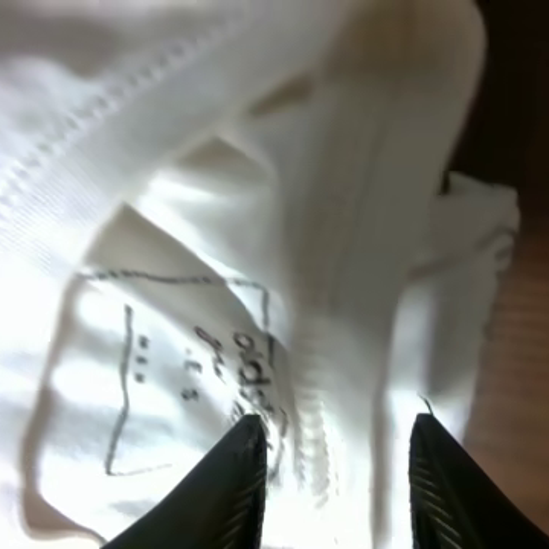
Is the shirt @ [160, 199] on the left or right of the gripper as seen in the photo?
left
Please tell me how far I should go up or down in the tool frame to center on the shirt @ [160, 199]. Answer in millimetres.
46 up
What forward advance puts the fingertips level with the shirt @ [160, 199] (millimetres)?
14
